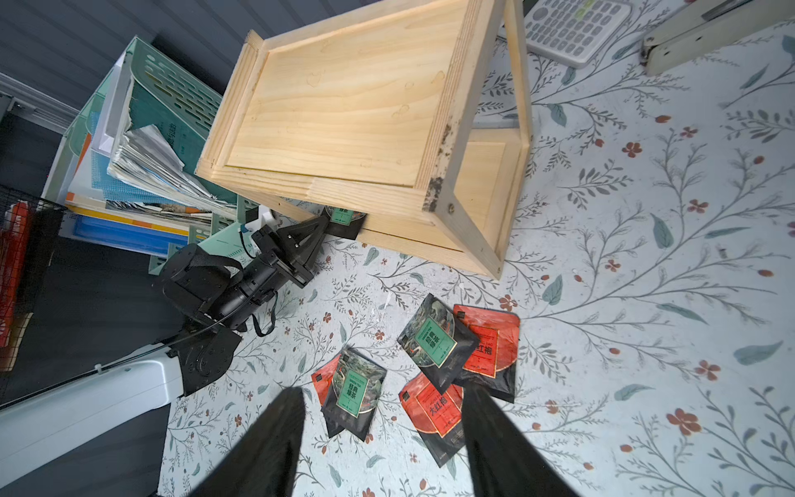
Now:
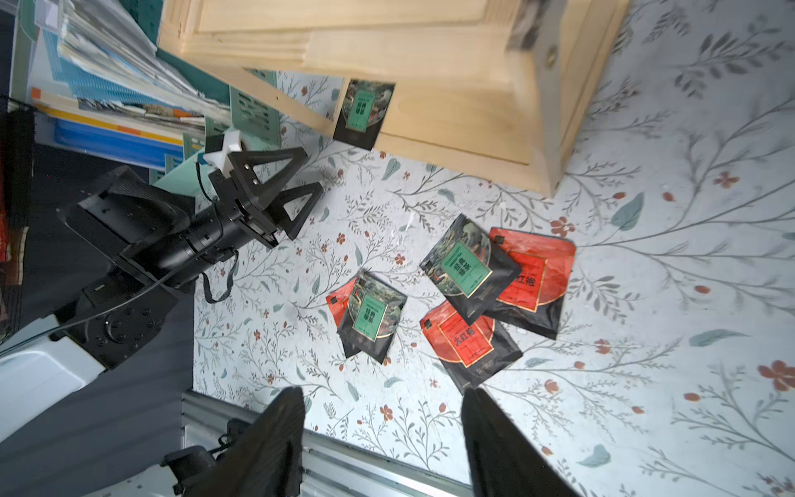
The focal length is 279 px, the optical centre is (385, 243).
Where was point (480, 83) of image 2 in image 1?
[414, 220]
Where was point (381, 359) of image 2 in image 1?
[364, 437]
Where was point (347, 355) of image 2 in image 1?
[330, 436]
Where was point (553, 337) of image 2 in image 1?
[512, 401]
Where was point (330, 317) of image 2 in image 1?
[315, 395]
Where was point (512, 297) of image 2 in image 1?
[475, 365]
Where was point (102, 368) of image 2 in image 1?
moved
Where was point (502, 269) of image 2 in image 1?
[465, 341]
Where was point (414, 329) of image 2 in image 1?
[394, 403]
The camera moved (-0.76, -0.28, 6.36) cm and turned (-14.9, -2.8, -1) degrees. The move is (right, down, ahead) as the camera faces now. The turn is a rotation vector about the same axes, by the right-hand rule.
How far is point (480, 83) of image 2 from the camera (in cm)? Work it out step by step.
Match in image 1: (414, 220)
Lens distortion: small, but non-square pixels can throw off triangulation
Depth ~ 10.3 cm
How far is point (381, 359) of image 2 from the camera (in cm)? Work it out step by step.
Match in image 1: (364, 437)
Lens distortion: small, but non-square pixels can throw off triangulation
Depth ~ 36.5 cm
